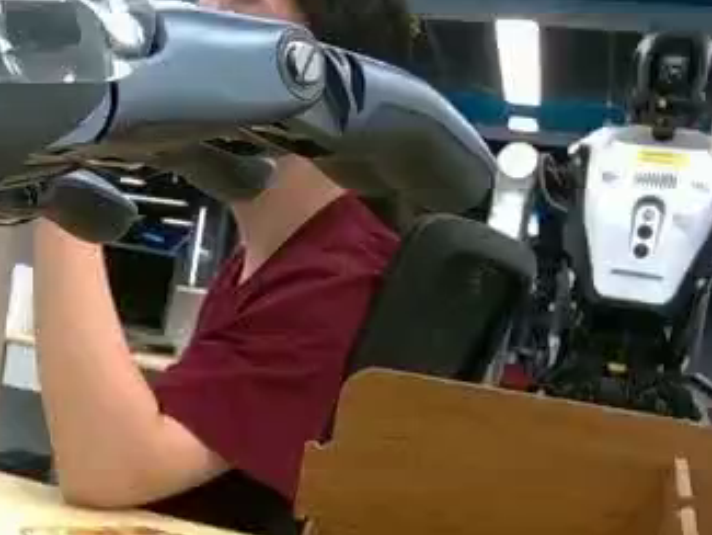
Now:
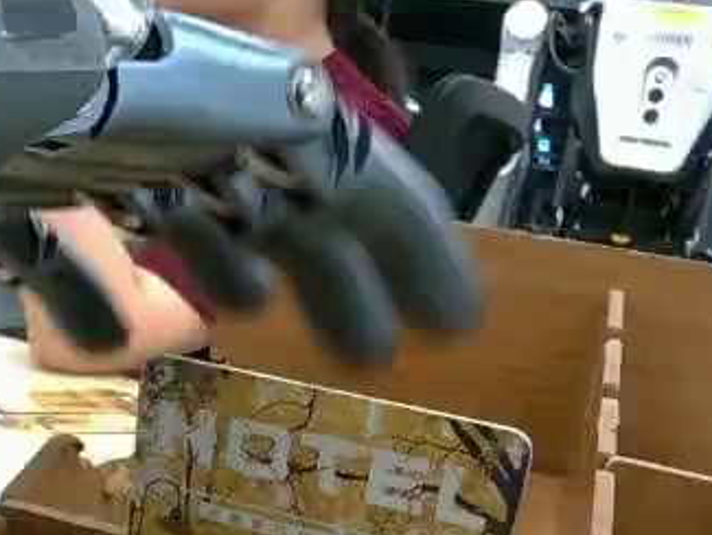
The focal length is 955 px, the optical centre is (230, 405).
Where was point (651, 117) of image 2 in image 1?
[641, 251]
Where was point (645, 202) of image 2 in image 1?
[639, 331]
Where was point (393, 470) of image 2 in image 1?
out of view
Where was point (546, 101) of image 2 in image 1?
[533, 231]
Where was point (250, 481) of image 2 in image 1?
out of view
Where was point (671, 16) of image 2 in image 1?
[655, 158]
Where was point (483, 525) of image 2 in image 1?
out of view
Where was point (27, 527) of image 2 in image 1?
out of view
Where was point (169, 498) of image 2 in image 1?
out of view
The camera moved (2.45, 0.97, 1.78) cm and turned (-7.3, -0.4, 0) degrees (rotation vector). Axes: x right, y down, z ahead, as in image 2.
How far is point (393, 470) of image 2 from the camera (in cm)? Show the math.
Match in image 1: out of view, so can't triangulate
Estimated depth ≈ 11.3 cm
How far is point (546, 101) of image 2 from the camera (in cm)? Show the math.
Match in image 1: (533, 231)
Lens distortion: small
Corrected for the turn = (533, 231) rotated by (7.3, 0.4, 0) degrees = (550, 101)
Parallax in x = 550 − 546 = 4 px, too small to triangulate
Estimated depth ≈ 206.2 cm
